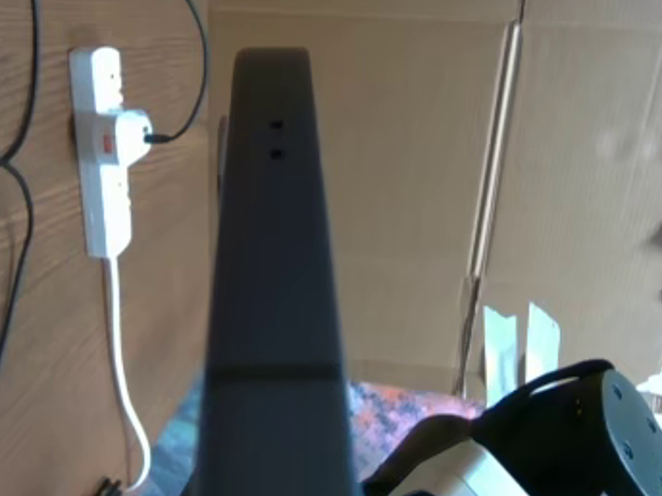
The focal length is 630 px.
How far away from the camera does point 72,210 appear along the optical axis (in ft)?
1.926

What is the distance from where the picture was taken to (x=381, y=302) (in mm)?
1044

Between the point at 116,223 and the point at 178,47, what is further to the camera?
the point at 178,47

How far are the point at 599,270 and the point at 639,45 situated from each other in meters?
0.325

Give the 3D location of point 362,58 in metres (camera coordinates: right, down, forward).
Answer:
(0.044, -0.277, 0.918)

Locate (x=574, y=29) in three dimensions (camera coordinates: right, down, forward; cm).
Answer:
(32.8, -29.7, 87.2)

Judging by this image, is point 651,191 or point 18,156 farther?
point 651,191

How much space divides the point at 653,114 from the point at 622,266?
22.5 centimetres

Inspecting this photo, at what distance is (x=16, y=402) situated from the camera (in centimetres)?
52.4

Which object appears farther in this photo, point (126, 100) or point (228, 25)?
point (228, 25)

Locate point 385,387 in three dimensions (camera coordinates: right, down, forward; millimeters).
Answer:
(93, 242, 1100)

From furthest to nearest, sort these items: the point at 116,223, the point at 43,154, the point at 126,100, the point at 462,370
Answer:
1. the point at 462,370
2. the point at 126,100
3. the point at 116,223
4. the point at 43,154

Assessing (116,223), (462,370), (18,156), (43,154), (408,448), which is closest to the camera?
(408,448)

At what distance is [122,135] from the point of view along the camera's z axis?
0.568 metres

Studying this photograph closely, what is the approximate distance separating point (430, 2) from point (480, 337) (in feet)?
1.716

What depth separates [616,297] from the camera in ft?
3.237

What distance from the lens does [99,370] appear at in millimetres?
675

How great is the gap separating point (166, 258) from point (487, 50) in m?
0.533

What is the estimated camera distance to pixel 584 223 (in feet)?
3.135

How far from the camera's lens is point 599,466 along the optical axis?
0.241 m

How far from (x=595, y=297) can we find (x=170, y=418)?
26.48 inches

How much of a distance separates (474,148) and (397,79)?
0.152 meters

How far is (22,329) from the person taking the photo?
52.1 centimetres
